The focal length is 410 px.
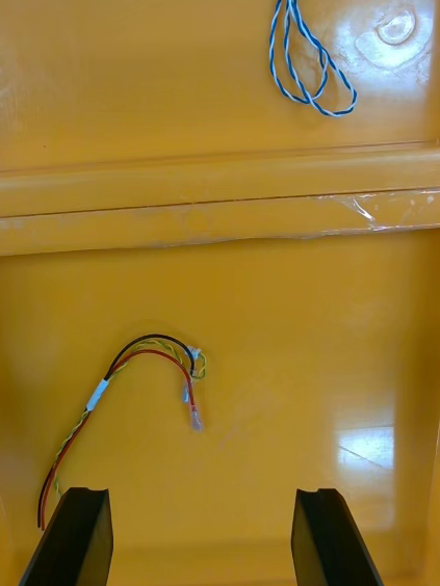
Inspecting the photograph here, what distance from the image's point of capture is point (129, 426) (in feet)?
0.863

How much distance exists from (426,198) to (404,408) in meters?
0.158

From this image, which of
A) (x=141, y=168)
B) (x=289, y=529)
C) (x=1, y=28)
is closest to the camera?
(x=141, y=168)

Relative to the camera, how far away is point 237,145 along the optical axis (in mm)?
219

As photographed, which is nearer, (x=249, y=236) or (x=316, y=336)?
(x=249, y=236)

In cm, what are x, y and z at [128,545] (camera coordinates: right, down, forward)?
(-6.7, 18.5, 29.1)

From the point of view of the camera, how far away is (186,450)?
27.1 centimetres

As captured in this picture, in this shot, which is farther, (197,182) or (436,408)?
(436,408)

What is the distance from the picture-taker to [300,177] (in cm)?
16.3

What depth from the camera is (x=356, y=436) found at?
0.275 metres

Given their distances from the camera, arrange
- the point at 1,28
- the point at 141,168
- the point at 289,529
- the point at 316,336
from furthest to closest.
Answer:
the point at 289,529
the point at 316,336
the point at 1,28
the point at 141,168

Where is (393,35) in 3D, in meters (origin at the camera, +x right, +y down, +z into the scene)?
(0.086, -0.128, 0.209)

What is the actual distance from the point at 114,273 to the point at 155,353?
0.055 meters

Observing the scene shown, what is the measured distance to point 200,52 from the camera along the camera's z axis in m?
0.205

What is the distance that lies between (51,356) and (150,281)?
79mm

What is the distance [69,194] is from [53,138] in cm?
7.3

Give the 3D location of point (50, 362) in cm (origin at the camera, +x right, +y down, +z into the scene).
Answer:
(-10.4, 4.3, 24.7)

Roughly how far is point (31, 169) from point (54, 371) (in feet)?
0.392

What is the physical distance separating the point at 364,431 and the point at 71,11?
29.4 cm

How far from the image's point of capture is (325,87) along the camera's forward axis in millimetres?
213

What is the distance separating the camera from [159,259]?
0.233 meters

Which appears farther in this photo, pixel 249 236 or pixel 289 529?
pixel 289 529

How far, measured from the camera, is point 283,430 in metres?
0.270
